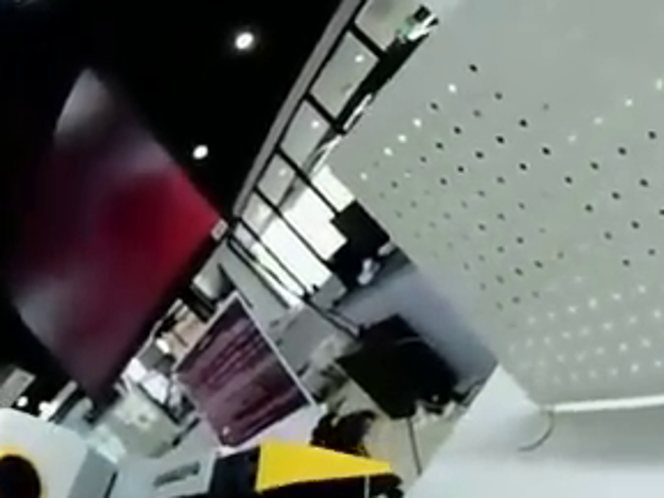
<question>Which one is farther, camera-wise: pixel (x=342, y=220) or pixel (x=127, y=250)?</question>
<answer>pixel (x=342, y=220)</answer>
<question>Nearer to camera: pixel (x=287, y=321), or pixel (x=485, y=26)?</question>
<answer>pixel (x=485, y=26)</answer>
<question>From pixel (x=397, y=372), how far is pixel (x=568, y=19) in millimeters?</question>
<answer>2435 mm</answer>
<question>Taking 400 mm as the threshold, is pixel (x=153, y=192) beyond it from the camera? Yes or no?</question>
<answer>yes</answer>
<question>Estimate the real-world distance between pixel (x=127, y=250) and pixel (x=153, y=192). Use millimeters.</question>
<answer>119 mm</answer>
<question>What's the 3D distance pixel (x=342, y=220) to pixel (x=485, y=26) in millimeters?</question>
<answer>2759 mm</answer>
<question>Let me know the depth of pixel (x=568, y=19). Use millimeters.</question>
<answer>247 mm</answer>
